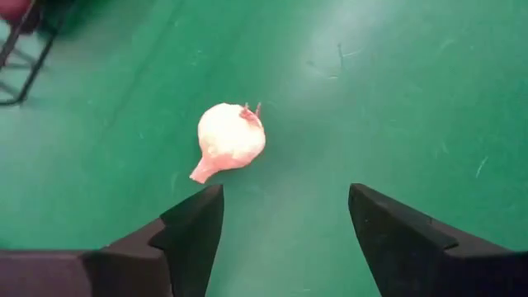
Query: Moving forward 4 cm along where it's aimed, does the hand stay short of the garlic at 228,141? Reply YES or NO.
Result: YES.
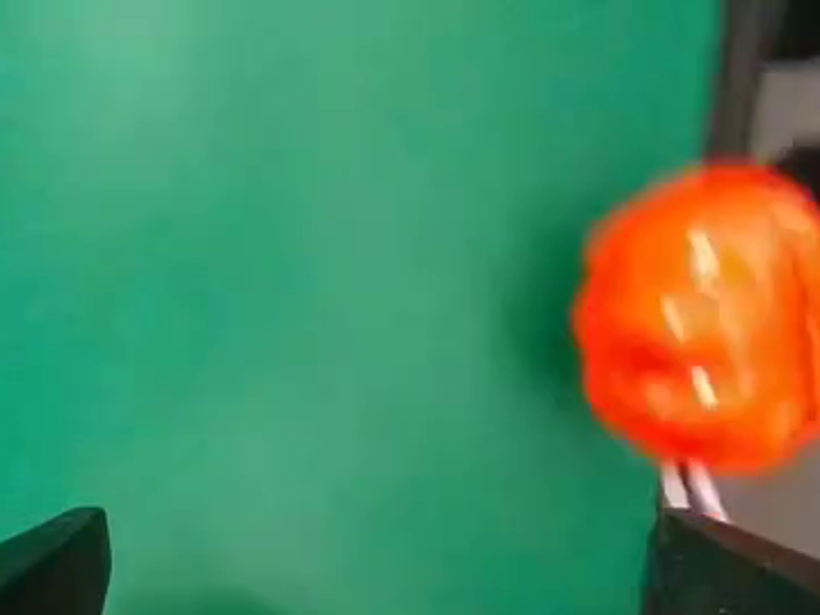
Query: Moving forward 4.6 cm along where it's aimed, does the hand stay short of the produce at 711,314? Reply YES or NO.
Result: YES.
